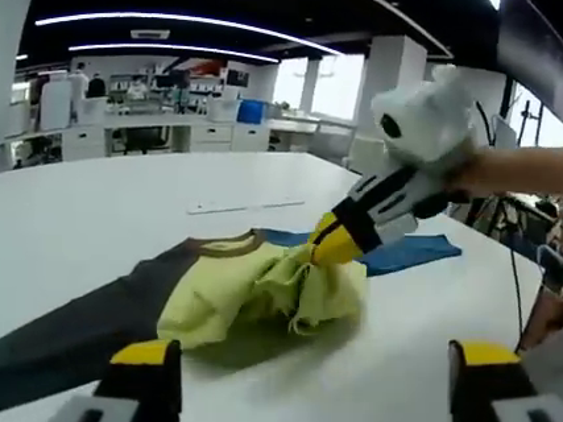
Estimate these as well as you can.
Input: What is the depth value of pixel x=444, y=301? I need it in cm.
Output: 37.5
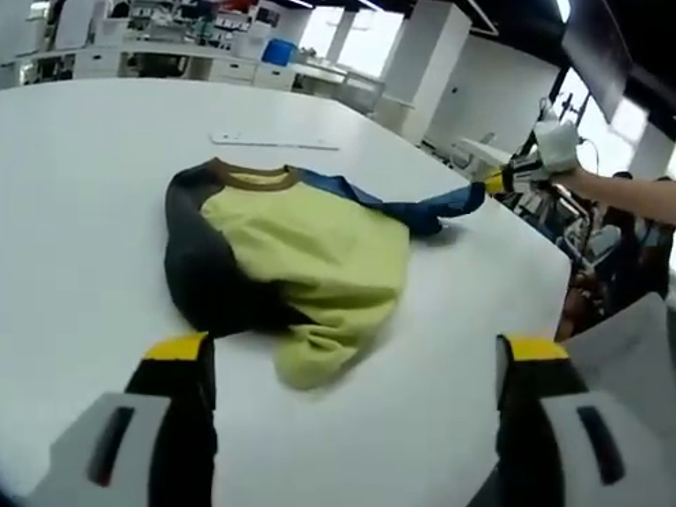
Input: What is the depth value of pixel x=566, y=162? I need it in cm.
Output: 31.7
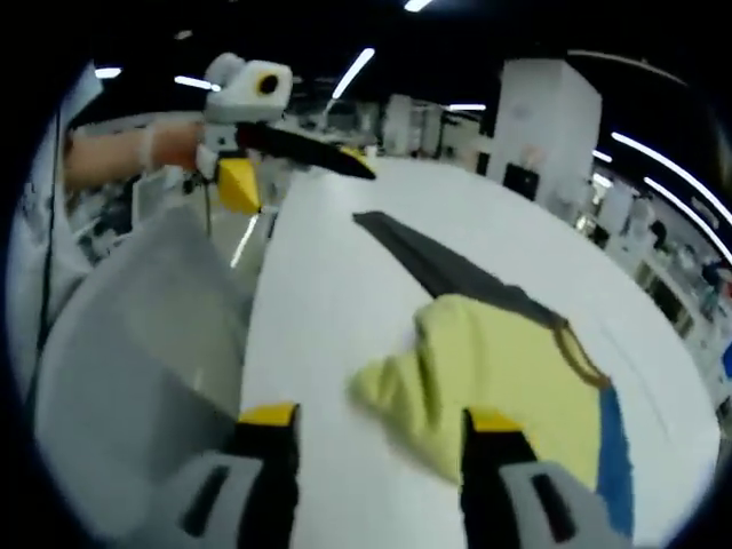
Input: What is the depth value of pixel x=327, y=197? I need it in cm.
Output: 63.1
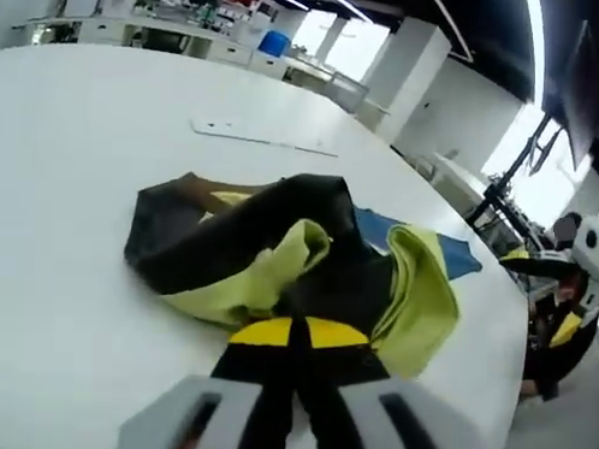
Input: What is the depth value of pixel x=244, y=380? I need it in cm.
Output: 6.9
